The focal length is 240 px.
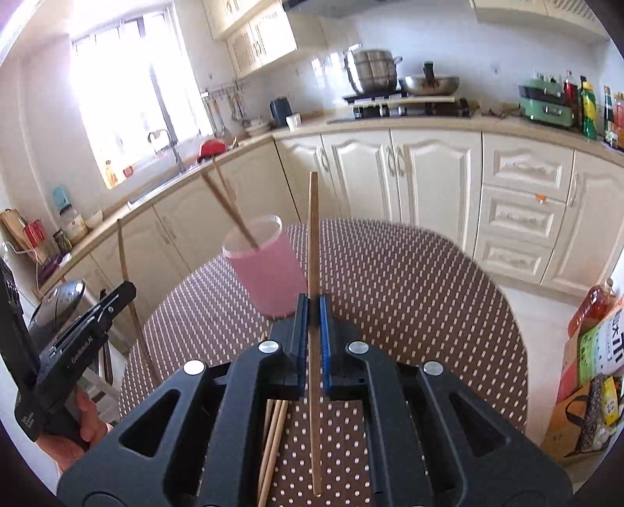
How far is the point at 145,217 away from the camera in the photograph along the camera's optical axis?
0.998 m

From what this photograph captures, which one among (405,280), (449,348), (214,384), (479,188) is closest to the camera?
(214,384)

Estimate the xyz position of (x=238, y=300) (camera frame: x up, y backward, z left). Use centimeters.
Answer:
(-9.6, -36.1, 12.0)

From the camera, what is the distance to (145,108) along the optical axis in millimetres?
1298

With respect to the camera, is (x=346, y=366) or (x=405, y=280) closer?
(x=346, y=366)

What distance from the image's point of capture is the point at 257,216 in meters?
1.527

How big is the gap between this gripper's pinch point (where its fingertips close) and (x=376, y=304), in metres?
0.184

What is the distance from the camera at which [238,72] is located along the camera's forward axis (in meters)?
1.633

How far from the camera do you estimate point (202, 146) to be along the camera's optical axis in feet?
4.530

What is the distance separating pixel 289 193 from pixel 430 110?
1086mm

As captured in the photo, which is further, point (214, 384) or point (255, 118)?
point (255, 118)

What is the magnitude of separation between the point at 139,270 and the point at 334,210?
1.217 metres

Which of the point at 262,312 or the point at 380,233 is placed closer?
the point at 262,312

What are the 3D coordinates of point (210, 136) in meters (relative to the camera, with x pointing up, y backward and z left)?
(0.852, -1.720, 0.844)

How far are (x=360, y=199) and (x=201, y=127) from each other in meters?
1.449

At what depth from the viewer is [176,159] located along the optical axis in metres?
1.402

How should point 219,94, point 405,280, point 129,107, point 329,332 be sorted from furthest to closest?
point 219,94
point 129,107
point 405,280
point 329,332

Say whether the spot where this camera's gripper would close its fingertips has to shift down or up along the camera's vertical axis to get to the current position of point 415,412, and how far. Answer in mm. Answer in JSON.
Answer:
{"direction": "down", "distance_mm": 20}

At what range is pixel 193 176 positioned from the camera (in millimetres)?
1152

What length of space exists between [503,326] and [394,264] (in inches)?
7.16

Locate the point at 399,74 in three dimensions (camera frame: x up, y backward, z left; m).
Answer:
(1.053, -1.193, -0.546)

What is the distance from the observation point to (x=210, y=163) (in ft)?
4.042

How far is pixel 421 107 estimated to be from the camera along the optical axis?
964 millimetres

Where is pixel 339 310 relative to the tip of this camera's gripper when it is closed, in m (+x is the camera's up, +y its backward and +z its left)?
(-0.053, -0.169, -0.032)

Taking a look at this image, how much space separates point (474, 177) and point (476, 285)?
768 millimetres

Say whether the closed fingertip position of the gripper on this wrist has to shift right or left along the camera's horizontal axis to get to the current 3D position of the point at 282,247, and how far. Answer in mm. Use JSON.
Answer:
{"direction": "left", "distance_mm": 38}

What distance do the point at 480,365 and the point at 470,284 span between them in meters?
0.115
